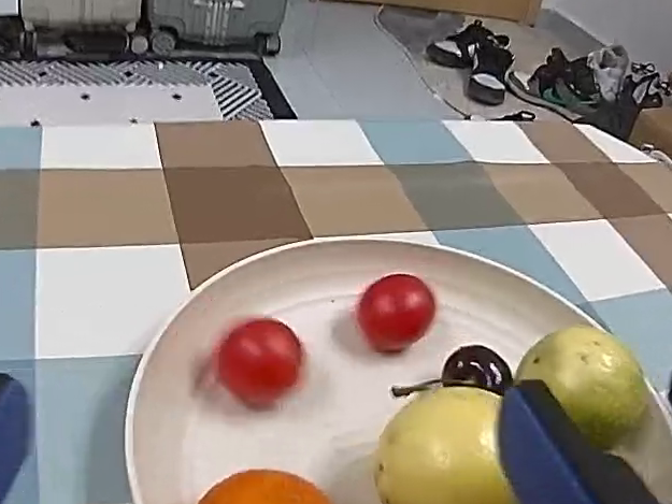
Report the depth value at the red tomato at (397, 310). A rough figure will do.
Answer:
Around 25 cm.
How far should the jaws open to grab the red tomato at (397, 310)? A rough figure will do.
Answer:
The red tomato at (397, 310): about 3 cm.
